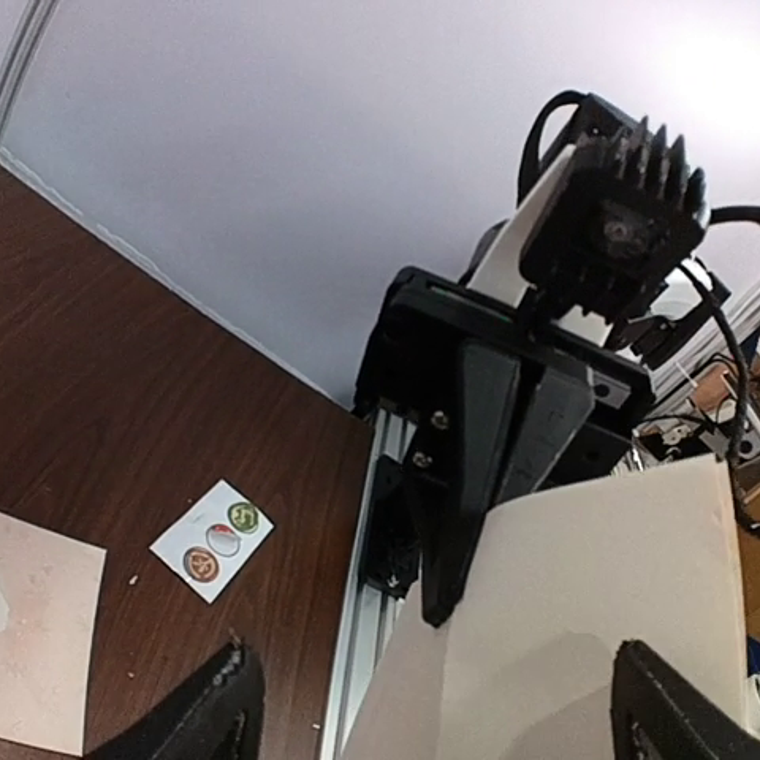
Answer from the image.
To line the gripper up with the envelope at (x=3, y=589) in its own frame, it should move 29 centimeters left and 14 centimeters down.
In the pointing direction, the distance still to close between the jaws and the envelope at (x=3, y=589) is 12 centimeters.
